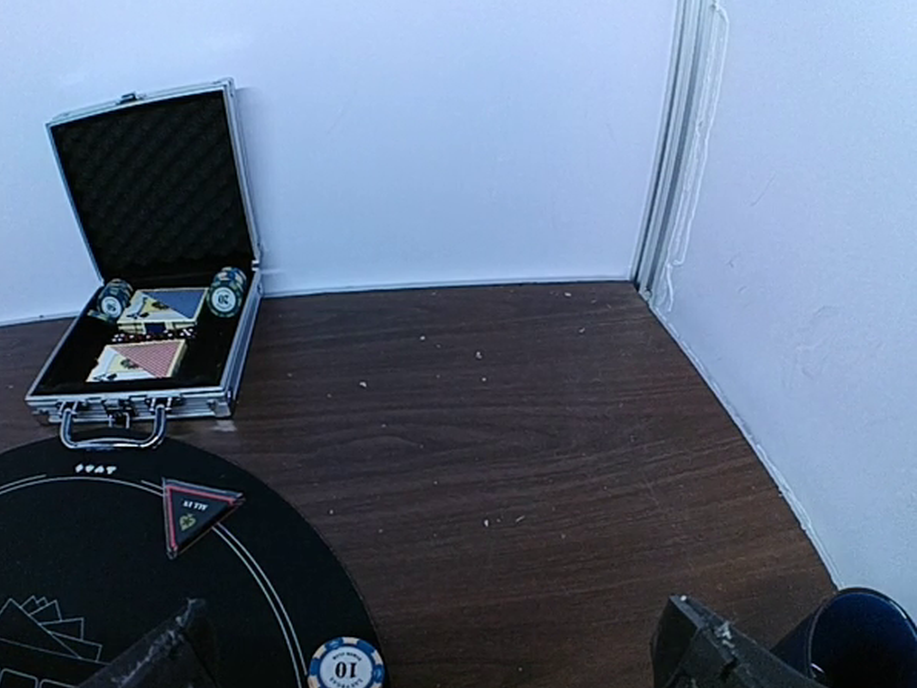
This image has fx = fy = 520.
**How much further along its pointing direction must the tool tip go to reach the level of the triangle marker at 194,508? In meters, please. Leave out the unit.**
0.201

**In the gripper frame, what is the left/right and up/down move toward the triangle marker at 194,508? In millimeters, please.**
left: 170, down: 142

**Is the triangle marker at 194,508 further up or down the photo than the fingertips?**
up

